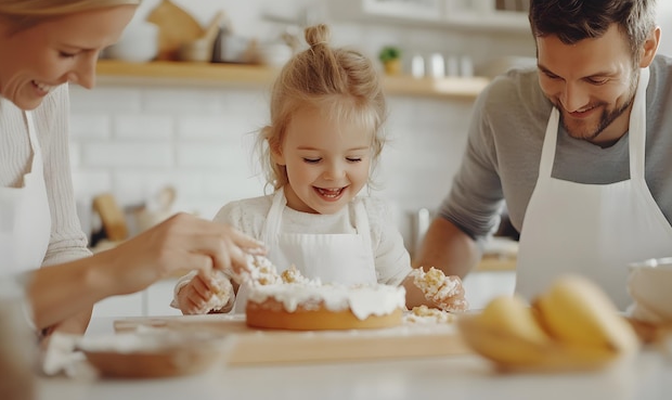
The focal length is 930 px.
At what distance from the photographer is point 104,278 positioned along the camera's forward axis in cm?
133

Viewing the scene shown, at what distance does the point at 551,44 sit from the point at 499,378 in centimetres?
115

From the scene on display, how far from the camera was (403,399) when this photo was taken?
1.05 meters

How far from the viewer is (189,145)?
422 centimetres

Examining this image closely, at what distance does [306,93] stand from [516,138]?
639 mm

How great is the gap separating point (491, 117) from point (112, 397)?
67.4 inches

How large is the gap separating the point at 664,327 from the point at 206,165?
10.0ft

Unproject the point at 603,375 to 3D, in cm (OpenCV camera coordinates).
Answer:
(33, 22, 117)

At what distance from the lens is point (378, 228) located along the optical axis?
222 cm

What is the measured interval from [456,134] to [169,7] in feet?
5.27

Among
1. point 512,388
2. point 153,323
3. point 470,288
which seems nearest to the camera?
point 512,388

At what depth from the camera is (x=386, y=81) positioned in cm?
423

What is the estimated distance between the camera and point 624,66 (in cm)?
215

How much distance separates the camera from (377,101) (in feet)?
7.40

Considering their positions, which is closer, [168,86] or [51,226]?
[51,226]

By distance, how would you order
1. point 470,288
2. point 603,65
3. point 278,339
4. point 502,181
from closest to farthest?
1. point 278,339
2. point 603,65
3. point 502,181
4. point 470,288

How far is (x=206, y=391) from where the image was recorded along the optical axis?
42.2 inches

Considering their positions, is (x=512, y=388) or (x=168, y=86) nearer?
(x=512, y=388)

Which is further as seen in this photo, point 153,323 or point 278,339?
point 153,323

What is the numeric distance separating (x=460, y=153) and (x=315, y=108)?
2.74m

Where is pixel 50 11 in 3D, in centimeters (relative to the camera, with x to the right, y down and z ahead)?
(-42, -28, 138)

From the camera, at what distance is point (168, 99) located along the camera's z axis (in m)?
4.19

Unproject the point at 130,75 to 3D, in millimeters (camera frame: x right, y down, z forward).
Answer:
(-837, -508, 3806)
